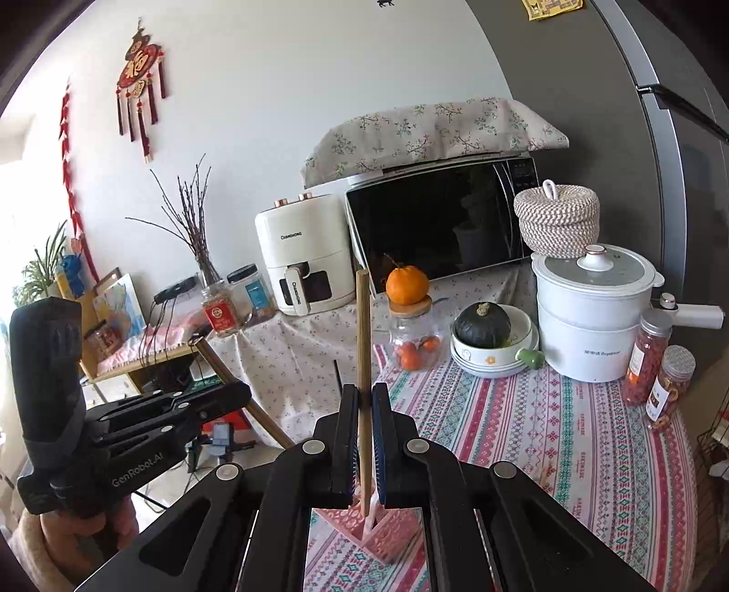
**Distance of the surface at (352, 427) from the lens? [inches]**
3.4 in.

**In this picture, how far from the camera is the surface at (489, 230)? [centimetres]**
57.5 cm.

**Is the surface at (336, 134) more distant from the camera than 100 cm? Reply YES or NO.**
NO.

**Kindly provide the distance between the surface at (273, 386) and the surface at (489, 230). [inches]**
27.7 in.

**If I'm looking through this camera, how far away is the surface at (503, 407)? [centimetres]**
39.7 cm.

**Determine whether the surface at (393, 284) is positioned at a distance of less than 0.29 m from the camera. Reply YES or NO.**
NO.

